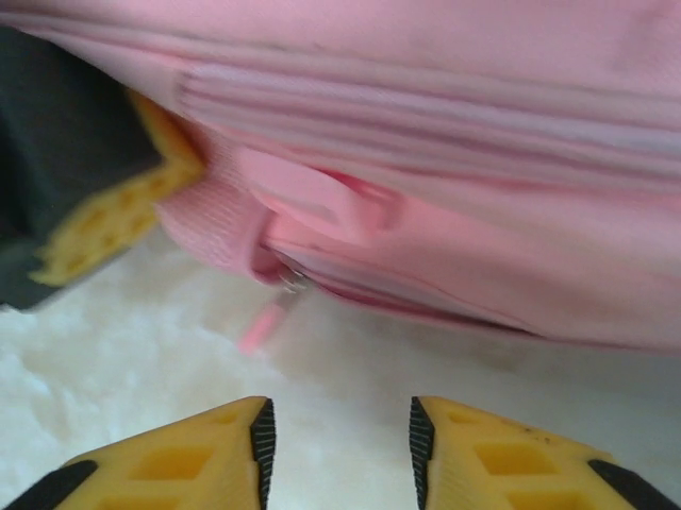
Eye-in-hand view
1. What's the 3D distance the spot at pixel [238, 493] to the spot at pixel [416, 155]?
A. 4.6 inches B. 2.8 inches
B.
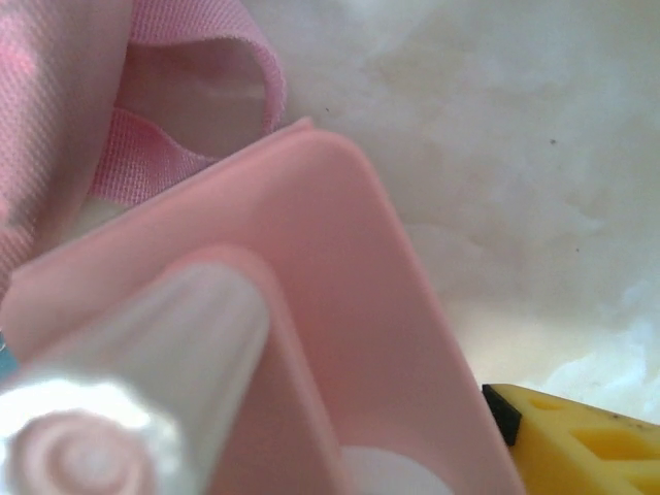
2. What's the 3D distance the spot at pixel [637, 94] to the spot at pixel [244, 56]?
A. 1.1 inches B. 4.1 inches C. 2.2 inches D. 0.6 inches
B.
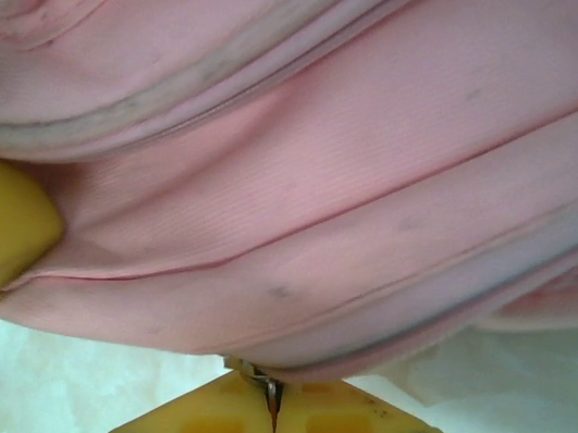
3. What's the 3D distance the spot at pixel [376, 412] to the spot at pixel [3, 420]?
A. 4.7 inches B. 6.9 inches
B.
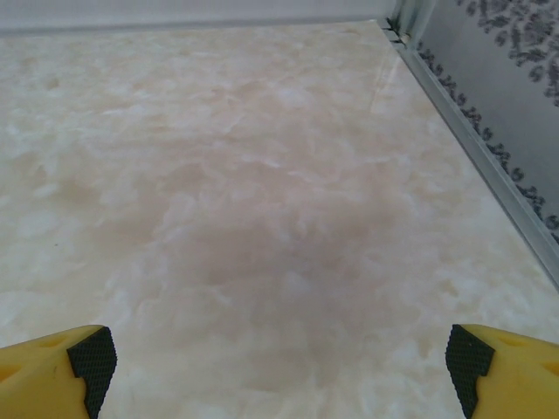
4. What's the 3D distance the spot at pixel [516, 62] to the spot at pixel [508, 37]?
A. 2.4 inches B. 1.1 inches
B.
